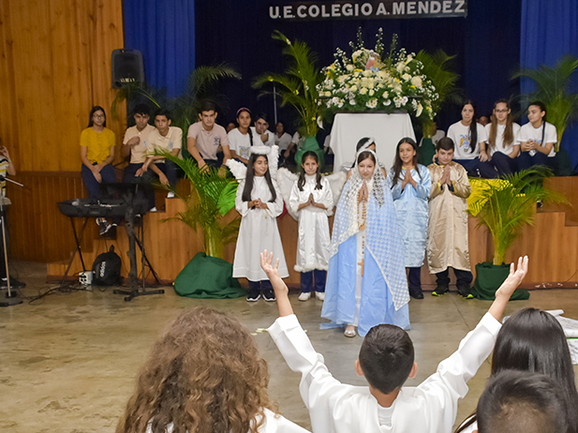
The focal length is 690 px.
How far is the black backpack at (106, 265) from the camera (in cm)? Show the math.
Edges: (113, 244), (113, 285)
True size ≈ 38.1 cm
Apparent size = 285 − 244 = 41 px
Depth = focal length × true size ÷ apparent size = 690 × 38.1 ÷ 41 = 641.2 cm
